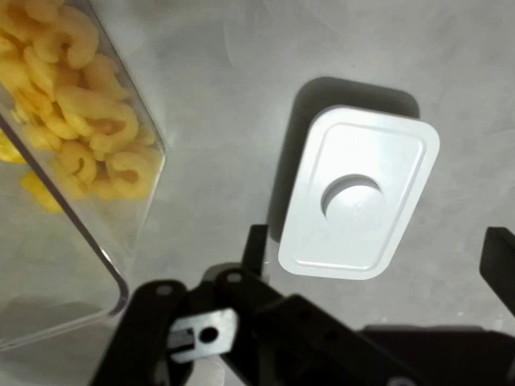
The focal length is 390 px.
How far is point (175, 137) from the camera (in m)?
0.311
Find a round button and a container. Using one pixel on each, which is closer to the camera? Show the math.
Round button: pixel (354, 204), depth ≈ 31.6 cm
Container: pixel (46, 260), depth ≈ 36.0 cm
Depths: 31.6 < 36.0
Answer: round button
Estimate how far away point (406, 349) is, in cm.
8.8
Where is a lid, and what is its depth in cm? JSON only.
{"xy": [371, 149], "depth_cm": 30.1}
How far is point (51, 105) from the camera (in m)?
0.236
